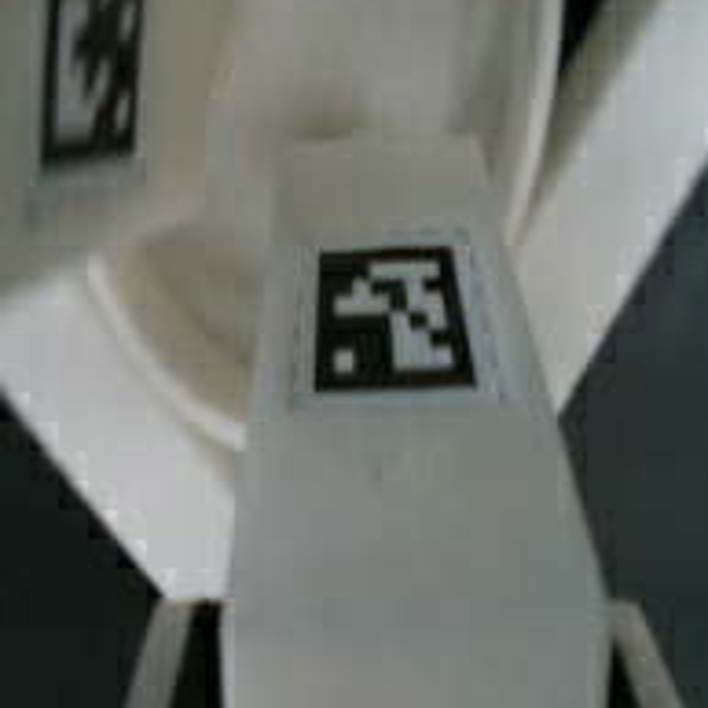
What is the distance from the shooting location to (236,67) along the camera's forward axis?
0.132m

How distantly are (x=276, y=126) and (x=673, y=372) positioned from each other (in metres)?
0.106

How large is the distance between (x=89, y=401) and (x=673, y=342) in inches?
5.49

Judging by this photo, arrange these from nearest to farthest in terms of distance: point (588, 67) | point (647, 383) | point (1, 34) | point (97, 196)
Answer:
point (1, 34) → point (97, 196) → point (588, 67) → point (647, 383)

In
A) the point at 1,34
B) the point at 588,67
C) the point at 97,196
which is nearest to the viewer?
the point at 1,34

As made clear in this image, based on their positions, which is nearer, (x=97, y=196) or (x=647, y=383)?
(x=97, y=196)

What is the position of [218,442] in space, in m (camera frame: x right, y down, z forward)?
(-0.029, 0.011, 0.126)

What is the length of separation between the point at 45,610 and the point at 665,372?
171mm

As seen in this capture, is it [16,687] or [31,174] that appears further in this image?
[16,687]

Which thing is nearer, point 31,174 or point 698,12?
point 31,174

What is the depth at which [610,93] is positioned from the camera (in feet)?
0.357

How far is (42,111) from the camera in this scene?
0.244 ft

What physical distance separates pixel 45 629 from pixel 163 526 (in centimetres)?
6.2

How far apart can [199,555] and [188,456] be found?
0.013 meters

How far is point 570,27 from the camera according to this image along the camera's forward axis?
0.133m

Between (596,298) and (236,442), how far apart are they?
76 mm

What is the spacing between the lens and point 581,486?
0.506 ft

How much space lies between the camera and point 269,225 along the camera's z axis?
138 mm

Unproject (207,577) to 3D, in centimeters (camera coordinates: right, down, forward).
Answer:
(-3.3, 2.8, 13.0)

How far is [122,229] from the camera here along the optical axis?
0.095m

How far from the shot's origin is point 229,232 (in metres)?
0.139

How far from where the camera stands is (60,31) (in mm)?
75

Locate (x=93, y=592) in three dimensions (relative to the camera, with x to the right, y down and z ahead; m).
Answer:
(-0.072, 0.037, 0.163)
